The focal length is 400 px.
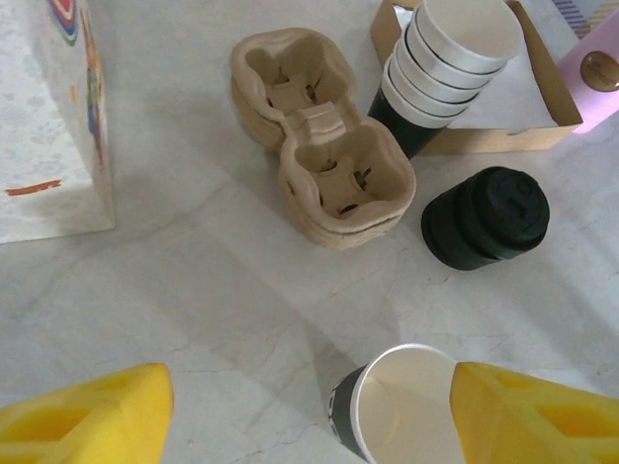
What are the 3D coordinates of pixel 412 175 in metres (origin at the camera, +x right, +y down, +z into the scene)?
(0.090, -0.050, 0.348)

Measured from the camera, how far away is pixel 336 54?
0.387 metres

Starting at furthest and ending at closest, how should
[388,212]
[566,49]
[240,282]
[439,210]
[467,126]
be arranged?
[566,49] > [467,126] > [439,210] > [240,282] > [388,212]

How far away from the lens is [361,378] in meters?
0.251

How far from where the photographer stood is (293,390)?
1.109ft

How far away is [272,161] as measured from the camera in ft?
1.388

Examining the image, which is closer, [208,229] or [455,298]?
[208,229]

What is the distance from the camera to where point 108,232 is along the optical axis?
0.352 m

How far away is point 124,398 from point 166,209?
1.056 feet

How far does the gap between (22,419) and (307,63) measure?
39.7cm

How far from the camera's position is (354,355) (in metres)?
0.363

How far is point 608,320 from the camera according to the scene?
45.0cm

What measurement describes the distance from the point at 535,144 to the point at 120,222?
19.55 inches

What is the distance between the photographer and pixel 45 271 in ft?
1.070

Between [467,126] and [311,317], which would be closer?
[311,317]

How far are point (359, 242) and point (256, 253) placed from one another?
9.9 centimetres

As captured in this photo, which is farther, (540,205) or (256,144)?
(256,144)

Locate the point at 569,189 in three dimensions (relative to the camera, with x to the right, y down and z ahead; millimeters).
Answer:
(342, -56, 519)

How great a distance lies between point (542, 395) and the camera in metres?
0.072

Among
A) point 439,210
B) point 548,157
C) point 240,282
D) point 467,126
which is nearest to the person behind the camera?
point 240,282

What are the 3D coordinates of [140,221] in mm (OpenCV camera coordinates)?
(-155, -9, 363)

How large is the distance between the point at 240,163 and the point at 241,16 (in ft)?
0.710

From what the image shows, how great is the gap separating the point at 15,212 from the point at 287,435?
0.881 feet
